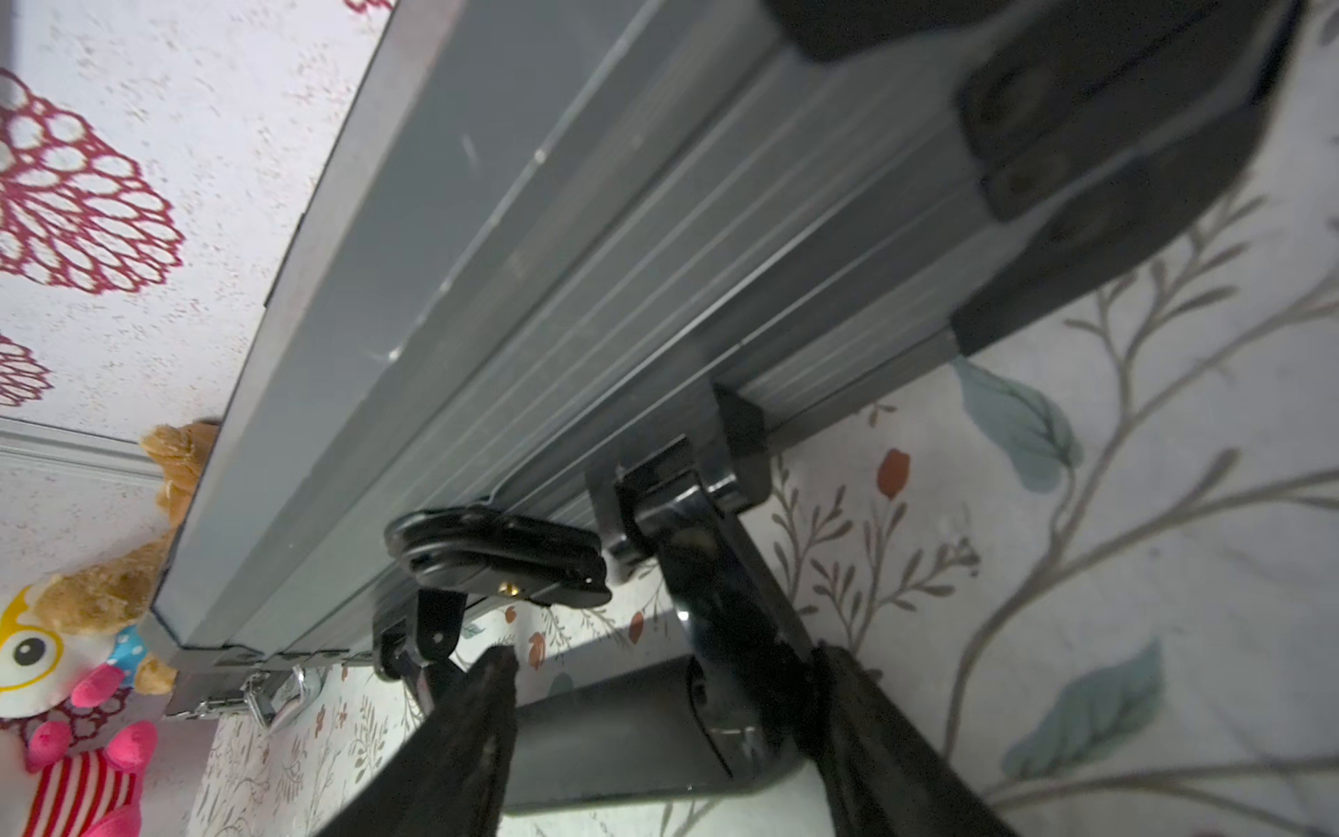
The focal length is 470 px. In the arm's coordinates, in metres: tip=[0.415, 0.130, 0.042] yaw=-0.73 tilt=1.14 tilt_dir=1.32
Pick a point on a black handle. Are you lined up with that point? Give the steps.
Black handle: at (637, 733)
Going straight down, the gripper lands at: (679, 676)
Offset right in the image ≈ -0.014 m
Offset up in the image ≈ -0.010 m
Image right, in the arm's axes = (cos(yaw), sin(yaw)) = (cos(-0.73), sin(-0.73)) = (0.745, -0.667)
Image up, in the arm's axes = (-sin(yaw), cos(yaw)) = (0.667, 0.745)
Move = offset right × image right + offset up × image up = -0.014 × (0.745, -0.667) + (-0.010) × (0.667, 0.745) = (-0.017, 0.002) m
Goal = tip + move = (0.415, 0.130) + (-0.017, 0.002) = (0.398, 0.132) m
Distance to move = √((-0.017)² + 0.002²) = 0.017 m
Lined up (within 0.02 m)? 0.017 < 0.02, so yes
